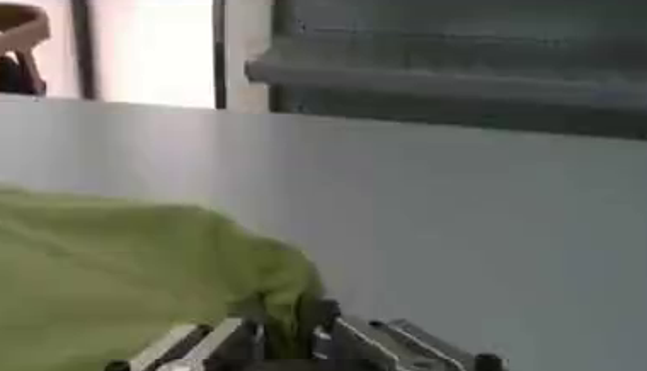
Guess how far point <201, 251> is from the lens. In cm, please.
25
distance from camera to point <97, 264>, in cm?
25
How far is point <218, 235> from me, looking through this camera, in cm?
24
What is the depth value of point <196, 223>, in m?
0.25
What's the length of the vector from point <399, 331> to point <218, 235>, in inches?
4
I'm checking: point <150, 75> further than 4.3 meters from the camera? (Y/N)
N
